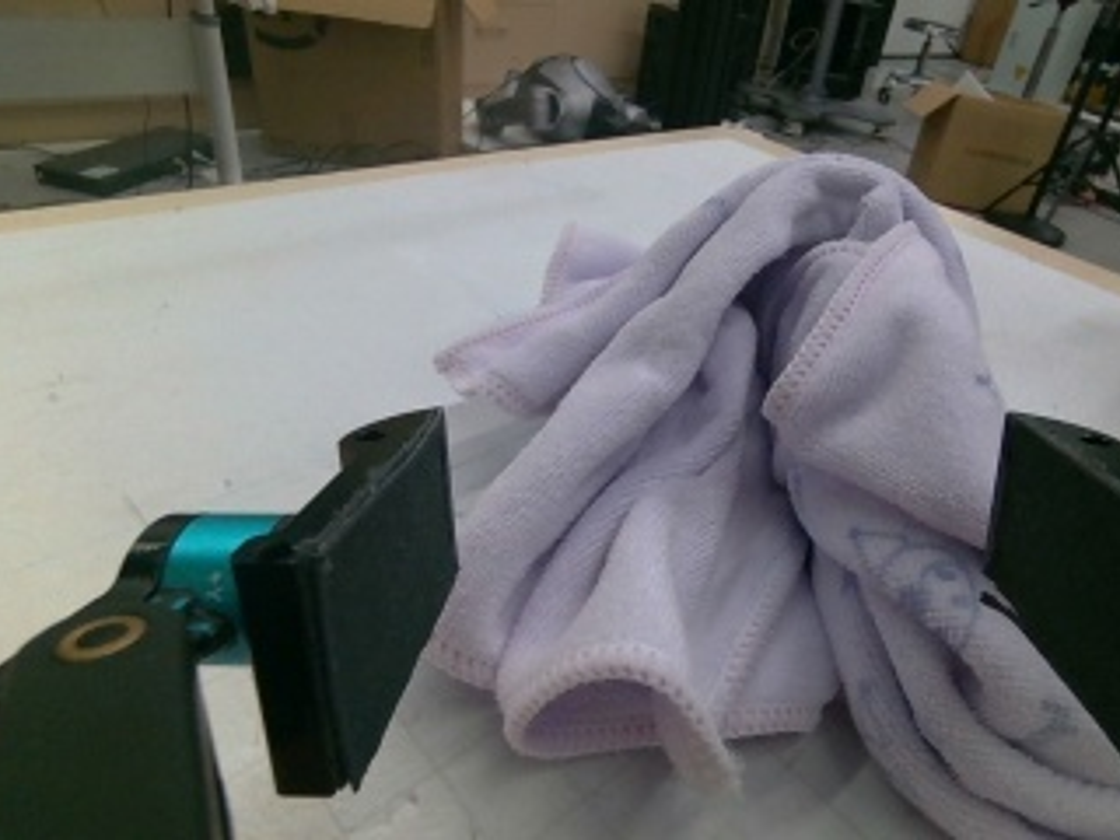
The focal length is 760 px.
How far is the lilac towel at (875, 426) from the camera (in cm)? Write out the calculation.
Physical span ≈ 14.5 cm
Edges: (872, 753), (879, 165)
Apparent span = √((879 - 872)² + (753 - 165)²) = 588 px
Distance = focal length × physical span / apparent span = 760 × 14.5 / 588 = 18.7 cm
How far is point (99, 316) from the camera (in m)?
0.27
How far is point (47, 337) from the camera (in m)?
0.26
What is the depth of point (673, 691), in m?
0.13
